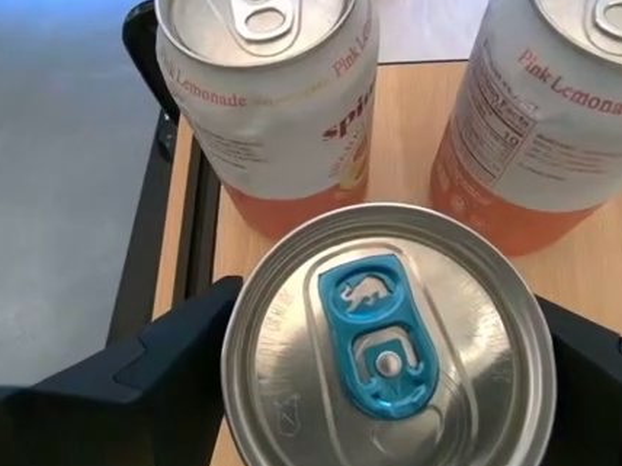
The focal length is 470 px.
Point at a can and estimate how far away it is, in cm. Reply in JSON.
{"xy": [388, 366], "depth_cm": 7.6}
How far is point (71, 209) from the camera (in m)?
1.173
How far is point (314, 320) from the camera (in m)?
0.081
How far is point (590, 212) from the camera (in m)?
0.166
